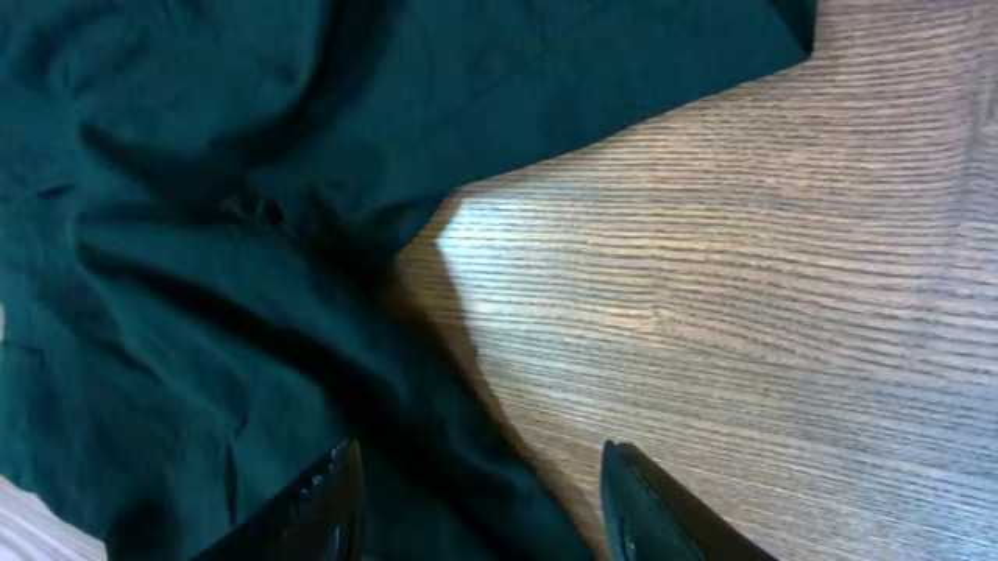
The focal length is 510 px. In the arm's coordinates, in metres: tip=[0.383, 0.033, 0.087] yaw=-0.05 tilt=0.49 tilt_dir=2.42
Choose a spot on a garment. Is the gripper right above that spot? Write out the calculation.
Garment: at (244, 137)
Where the gripper would land: (599, 342)
Offset right in the picture ~ -0.162 m
Offset up in the picture ~ 0.080 m
Picture right, in the arm's axes = (cos(yaw), sin(yaw)) = (cos(-0.05), sin(-0.05)) = (0.999, -0.050)
Picture up, in the arm's axes = (-sin(yaw), cos(yaw)) = (0.050, 0.999)
Move = offset right * picture right + offset up * picture up = -0.162 * (0.999, -0.050) + 0.080 * (0.050, 0.999) = (-0.158, 0.088) m
New position = tip + move = (0.383, 0.033) + (-0.158, 0.088) = (0.225, 0.121) m
Distance to move = sqrt((-0.158)**2 + 0.088**2) = 0.181 m
Lined up (within 0.02 m)? 0.181 >= 0.02, so no
